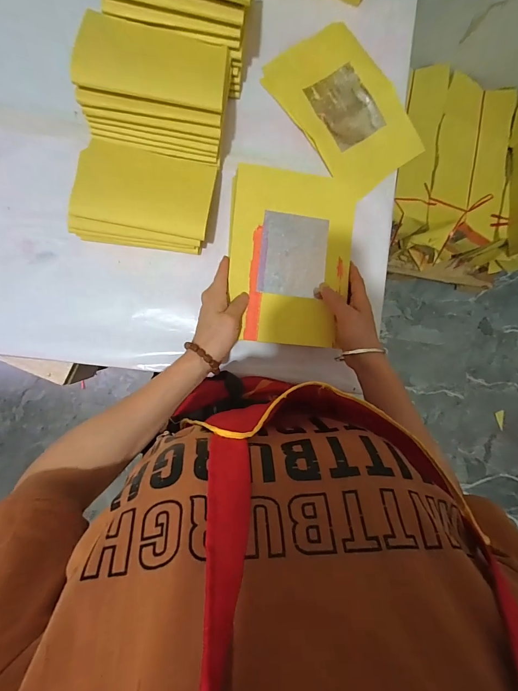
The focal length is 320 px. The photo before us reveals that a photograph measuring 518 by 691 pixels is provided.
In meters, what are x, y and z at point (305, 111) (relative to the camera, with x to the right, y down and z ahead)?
(0.069, -0.344, 0.475)

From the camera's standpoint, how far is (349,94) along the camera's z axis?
1.580 feet

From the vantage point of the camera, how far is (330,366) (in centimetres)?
48.3

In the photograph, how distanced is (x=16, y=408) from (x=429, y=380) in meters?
1.75

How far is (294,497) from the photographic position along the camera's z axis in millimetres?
186

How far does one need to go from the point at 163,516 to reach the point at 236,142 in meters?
0.49

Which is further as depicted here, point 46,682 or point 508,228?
point 508,228

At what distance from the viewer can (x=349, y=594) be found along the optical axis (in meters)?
0.15

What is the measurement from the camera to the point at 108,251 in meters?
0.45

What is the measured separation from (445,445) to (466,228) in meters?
0.97

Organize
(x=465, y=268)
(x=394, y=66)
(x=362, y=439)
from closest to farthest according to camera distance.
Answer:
(x=362, y=439), (x=394, y=66), (x=465, y=268)

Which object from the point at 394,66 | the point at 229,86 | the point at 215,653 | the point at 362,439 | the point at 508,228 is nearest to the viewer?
the point at 215,653

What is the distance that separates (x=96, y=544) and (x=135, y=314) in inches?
13.79

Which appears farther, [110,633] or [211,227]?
[211,227]

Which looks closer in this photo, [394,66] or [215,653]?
[215,653]

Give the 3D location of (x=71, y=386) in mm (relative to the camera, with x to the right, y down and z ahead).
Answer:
(-739, 163, 1268)

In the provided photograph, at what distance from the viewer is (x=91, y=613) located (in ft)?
0.47

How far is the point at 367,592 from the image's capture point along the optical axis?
154 mm

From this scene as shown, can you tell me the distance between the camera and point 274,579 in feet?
0.51

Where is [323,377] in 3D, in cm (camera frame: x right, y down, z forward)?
(9.7, 4.8, 48.3)

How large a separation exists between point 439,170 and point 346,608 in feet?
4.00

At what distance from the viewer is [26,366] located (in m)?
0.64

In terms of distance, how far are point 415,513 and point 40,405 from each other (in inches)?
57.85
